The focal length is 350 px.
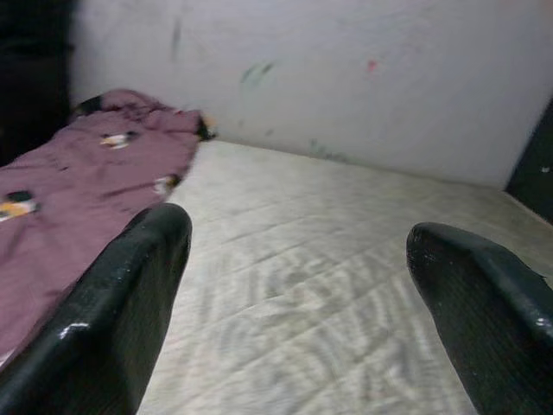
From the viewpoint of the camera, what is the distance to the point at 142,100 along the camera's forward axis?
131.0cm

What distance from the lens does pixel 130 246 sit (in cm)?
7.3

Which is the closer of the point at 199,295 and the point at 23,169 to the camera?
the point at 199,295

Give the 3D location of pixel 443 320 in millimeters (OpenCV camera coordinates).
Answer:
(40, 28, 84)

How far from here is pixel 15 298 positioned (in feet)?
1.69

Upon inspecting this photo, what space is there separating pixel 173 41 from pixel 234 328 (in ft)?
3.63

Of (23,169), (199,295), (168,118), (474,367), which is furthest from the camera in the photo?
(168,118)

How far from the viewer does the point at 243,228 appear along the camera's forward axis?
84.9cm

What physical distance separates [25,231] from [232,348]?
464 millimetres

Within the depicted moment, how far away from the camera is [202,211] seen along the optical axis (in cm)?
88.6

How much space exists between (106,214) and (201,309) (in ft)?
1.07

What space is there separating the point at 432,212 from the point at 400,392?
2.499 ft

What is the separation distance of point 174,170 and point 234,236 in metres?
0.33

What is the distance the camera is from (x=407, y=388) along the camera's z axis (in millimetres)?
528

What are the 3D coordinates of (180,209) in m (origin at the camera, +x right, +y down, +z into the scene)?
(-0.028, 0.001, 0.100)

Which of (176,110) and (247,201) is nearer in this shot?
(247,201)

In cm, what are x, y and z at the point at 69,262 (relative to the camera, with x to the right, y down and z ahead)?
(-35.9, 9.9, 60.6)

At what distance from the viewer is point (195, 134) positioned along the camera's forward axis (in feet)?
4.26

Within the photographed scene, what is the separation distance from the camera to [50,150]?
0.97 meters

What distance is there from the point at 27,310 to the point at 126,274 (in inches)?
21.82

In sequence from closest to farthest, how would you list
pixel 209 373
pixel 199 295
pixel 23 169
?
1. pixel 209 373
2. pixel 199 295
3. pixel 23 169

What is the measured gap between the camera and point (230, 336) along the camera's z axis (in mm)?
557

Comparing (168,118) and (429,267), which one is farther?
(168,118)
